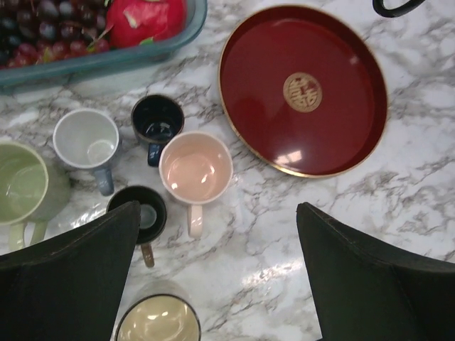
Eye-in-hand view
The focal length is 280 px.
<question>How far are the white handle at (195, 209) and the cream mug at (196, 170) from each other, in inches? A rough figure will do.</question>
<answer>4</answer>
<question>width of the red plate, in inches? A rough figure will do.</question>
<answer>12</answer>
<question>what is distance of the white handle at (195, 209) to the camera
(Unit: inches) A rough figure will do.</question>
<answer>13</answer>
